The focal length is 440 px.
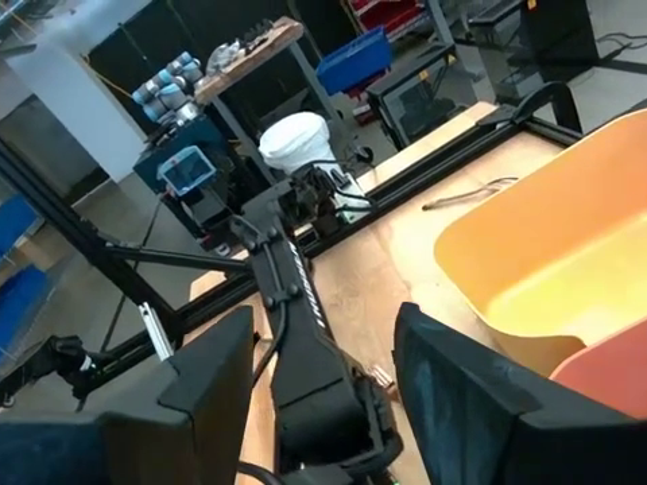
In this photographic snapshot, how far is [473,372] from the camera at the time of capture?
0.238 feet

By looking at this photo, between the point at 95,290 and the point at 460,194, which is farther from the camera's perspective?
the point at 95,290

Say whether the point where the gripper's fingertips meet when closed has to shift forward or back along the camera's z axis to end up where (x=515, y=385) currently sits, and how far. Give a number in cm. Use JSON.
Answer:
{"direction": "back", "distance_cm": 4.1}

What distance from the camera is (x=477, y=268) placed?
50.6 cm

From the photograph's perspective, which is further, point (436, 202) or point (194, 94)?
point (194, 94)

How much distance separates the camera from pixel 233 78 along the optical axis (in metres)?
2.550

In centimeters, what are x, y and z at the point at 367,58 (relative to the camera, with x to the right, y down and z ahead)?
(31.3, -136.3, 326.3)

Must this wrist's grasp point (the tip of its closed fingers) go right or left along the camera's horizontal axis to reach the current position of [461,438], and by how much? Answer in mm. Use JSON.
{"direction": "right", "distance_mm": 23}

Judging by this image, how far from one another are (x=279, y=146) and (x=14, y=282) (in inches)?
117.23

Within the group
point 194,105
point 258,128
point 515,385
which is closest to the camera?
point 515,385

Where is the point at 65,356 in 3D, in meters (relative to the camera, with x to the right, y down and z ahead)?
(-0.523, 0.231, 0.827)

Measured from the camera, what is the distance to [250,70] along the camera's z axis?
2.517 meters

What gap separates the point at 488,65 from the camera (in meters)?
2.693

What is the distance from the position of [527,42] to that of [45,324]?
14.026 feet

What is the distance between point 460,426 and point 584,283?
48.6cm

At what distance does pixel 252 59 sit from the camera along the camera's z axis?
8.129ft

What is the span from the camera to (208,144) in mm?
2790

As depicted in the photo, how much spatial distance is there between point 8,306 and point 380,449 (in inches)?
165.35

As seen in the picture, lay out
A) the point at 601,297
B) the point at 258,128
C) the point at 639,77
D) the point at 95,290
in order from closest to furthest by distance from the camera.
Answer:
the point at 601,297, the point at 639,77, the point at 258,128, the point at 95,290

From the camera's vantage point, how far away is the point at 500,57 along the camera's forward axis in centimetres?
258.0

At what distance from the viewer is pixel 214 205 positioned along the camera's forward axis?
2.978 metres

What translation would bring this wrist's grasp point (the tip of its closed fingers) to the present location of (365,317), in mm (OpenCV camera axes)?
(58, 87, 515)

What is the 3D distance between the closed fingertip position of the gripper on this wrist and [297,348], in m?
0.248

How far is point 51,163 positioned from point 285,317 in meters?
5.560

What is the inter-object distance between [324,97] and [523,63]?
127.3cm

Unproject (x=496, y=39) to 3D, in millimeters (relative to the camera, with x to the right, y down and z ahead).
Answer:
(926, -1096, 2435)

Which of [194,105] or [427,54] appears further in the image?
[194,105]
